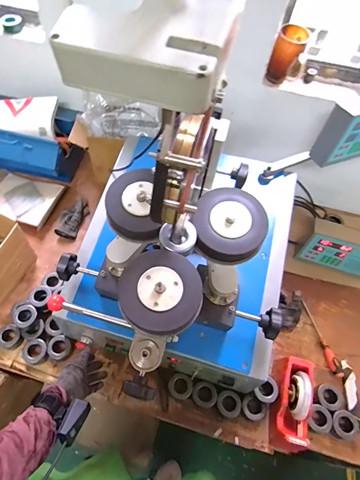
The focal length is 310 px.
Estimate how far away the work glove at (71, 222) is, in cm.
102.8
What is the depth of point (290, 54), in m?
0.771
